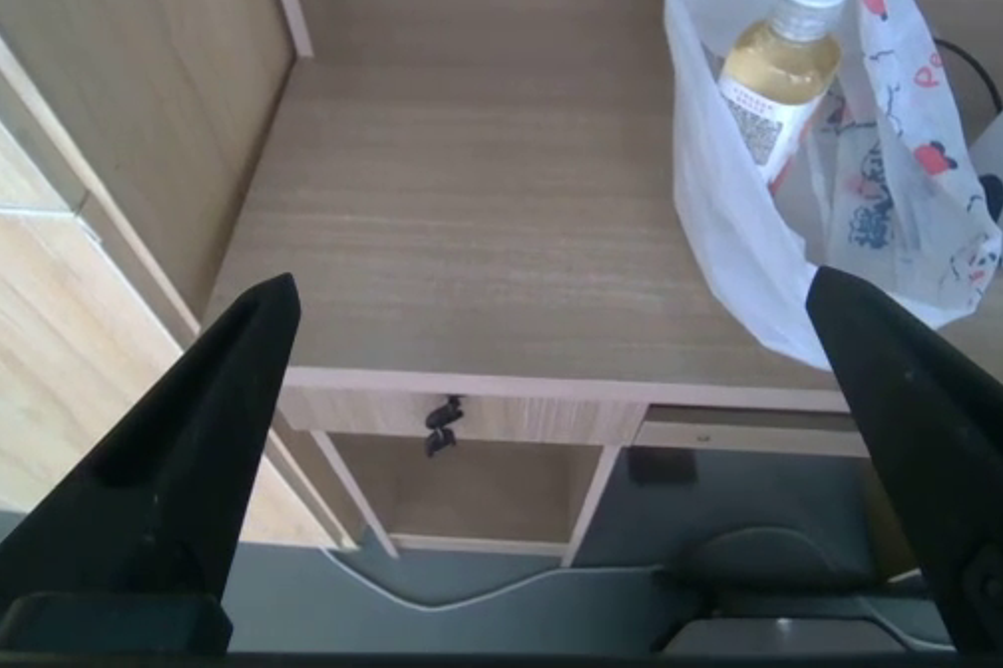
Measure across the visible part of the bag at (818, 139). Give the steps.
Physical span ≈ 20.7 cm
Endpoints: (676, 189), (950, 94)
Span in the image = √((950 - 676)² + (189 - 94)²) = 290 px
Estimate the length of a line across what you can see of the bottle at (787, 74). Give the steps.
Physical span ≈ 5.8 cm
Endpoints: (735, 46), (823, 93)
Span in the image = √((823 - 735)² + (93 - 46)²) = 100 px
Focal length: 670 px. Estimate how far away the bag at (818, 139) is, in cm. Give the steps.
Distance = focal length · physical span / span in the image = 670 · 20.7 / 290 = 47.8 cm
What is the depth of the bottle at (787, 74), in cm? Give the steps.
Distance = focal length · physical span / span in the image = 670 · 5.8 / 100 = 38.9 cm
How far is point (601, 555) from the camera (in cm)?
104.4
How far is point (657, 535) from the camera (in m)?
1.058
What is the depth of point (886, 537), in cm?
101.1
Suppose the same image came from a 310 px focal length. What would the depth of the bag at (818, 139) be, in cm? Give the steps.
Distance = focal length · physical span / span in the image = 310 · 20.7 / 290 = 22.1 cm
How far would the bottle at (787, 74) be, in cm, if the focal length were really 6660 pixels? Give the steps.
Distance = focal length · physical span / span in the image = 6660 · 5.8 / 100 = 386.3 cm
